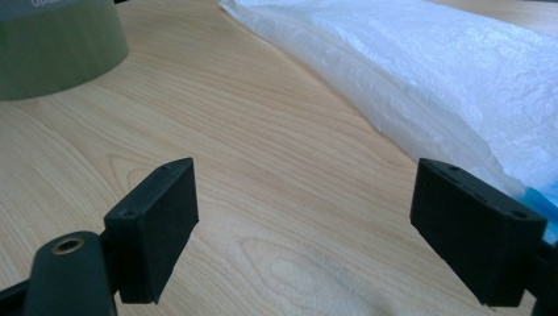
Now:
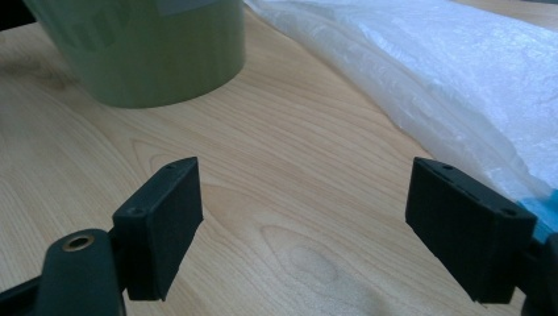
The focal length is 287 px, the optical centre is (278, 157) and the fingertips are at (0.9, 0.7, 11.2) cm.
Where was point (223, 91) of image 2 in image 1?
[200, 100]
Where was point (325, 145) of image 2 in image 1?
[305, 152]
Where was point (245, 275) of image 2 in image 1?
[225, 292]
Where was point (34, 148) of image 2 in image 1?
[6, 168]
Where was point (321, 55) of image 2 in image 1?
[301, 60]
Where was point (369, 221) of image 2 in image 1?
[349, 229]
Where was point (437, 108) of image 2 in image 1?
[414, 110]
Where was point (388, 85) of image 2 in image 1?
[366, 88]
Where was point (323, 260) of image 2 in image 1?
[303, 271]
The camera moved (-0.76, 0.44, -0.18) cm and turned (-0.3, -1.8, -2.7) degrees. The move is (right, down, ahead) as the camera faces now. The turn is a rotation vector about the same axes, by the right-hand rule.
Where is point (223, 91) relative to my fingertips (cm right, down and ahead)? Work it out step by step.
Same point in image 1: (200, 100)
Lens distortion: small, but the shift is too small to rely on once the turn is undone
Depth by eye ≈ 25.7 cm
Right of the camera = (x - centre x) × depth / focal length = (223 - 278) × 25.7 / 287 = -4.9 cm
Down from the camera = (y - centre y) × depth / focal length = (91 - 157) × 25.7 / 287 = -5.9 cm
From the fingertips = (right, down, depth) - fingertips = (-4.9, -5.9, 25.7) - (0.9, 0.7, 11.2) = (-5.8, -6.6, 14.5) cm
If I closed now, would that point be between the fingertips? no
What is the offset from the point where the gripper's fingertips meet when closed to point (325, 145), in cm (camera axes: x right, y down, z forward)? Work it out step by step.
Same point in image 1: (305, 152)
Lens distortion: small
Without the rotation = (305, 152) rotated by (0.3, 1.8, 2.7) degrees = (314, 152)
Shift in x = 314 - 325 = -11 px
Pixels from centre = 314 - 278 = 36 px
Depth = (focal length × move right - pixels from centre × move ahead) / shift = (287 × (-0.76) - 36 × (-0.18)) / (-11) = (-218.12 - (-6.48)) / (-11) = -211.64 / (-11) = 19.2 cm
Right of the camera = (x - centre x) × depth / focal length = (325 - 278) × 19.2 / 287 = 3.1 cm
Down from the camera = (y - centre y) × depth / focal length = (145 - 157) × 19.2 / 287 = -0.8 cm
From the fingertips = (right, down, depth) - fingertips = (3.1, -0.8, 19.2) - (0.9, 0.7, 11.2) = (2.2, -1.5, 8.0) cm
If I closed now, would that point be between the fingertips? no
